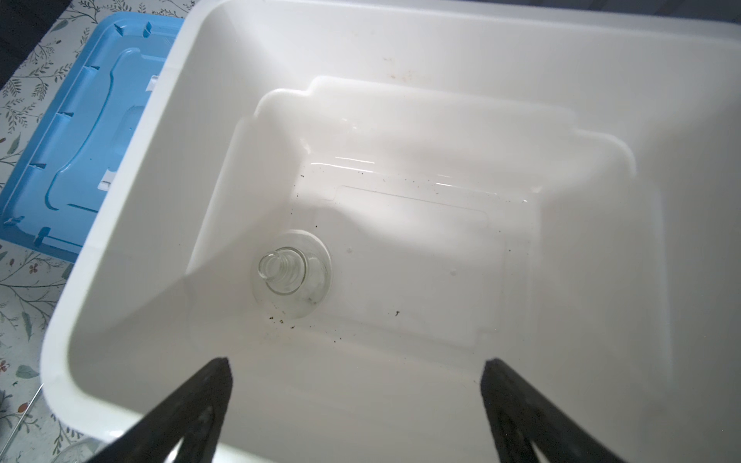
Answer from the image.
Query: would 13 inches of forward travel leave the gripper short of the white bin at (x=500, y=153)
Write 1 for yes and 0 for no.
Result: 0
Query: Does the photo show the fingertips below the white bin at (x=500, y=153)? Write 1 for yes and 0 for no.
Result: 1.
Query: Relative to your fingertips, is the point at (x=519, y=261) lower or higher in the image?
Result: Higher.
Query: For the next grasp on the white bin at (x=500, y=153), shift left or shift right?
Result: Right.
